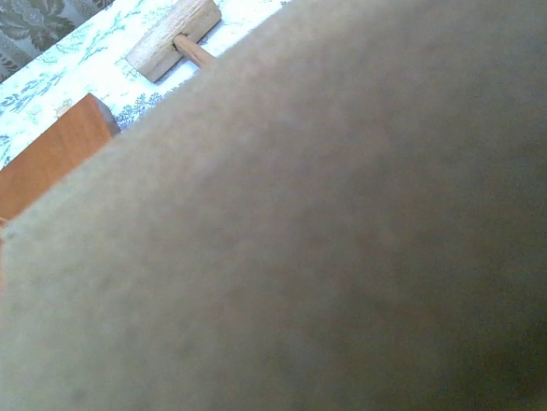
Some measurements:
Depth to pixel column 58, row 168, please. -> It's about 24.6 cm away.
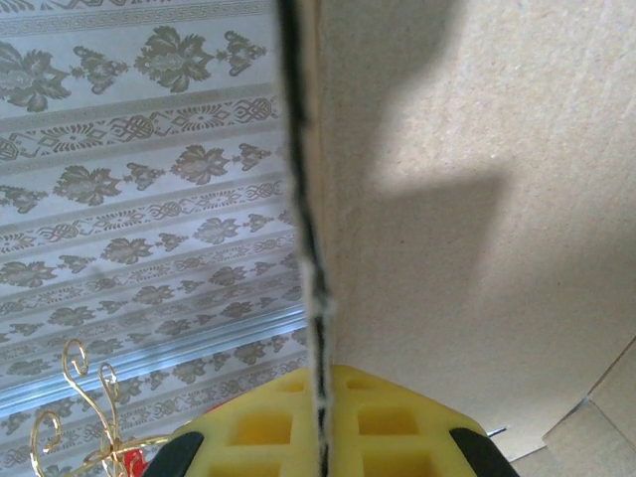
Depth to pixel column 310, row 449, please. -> It's about 6.0 cm away.
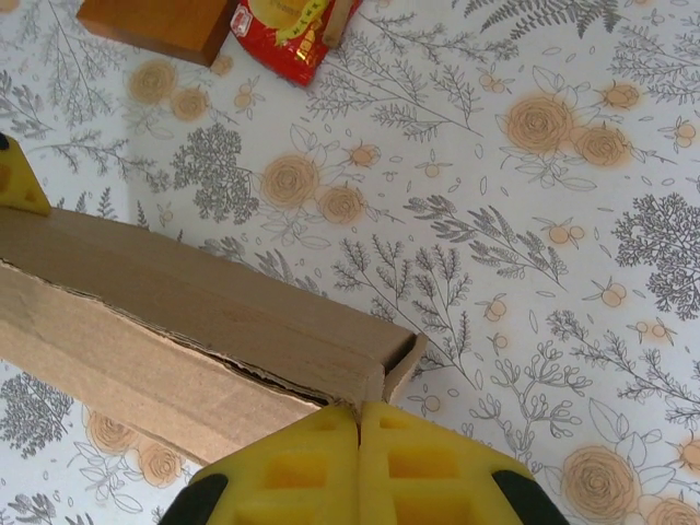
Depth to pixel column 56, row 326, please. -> It's about 11.7 cm away.
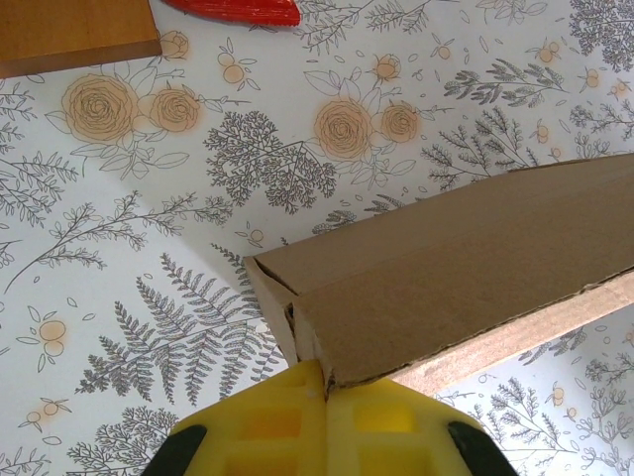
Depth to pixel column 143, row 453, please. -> It's about 22.4 cm away.
